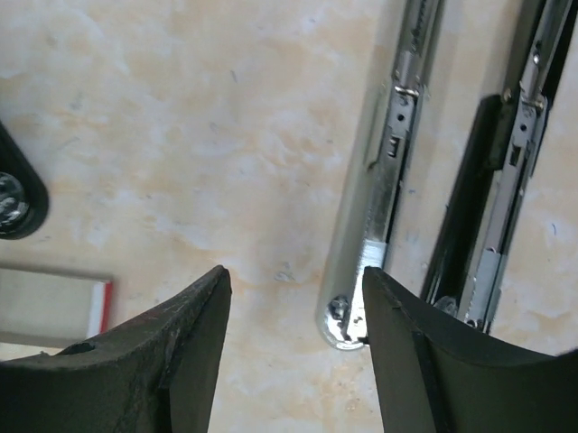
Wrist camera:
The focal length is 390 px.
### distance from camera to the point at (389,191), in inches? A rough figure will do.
about 8 inches

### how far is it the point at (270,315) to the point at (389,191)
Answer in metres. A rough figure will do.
about 0.10 metres

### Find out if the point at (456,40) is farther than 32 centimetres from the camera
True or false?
false

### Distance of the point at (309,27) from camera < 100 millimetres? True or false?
false

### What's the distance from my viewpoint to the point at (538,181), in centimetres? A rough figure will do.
about 23 centimetres

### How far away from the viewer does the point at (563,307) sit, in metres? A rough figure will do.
about 0.23 metres

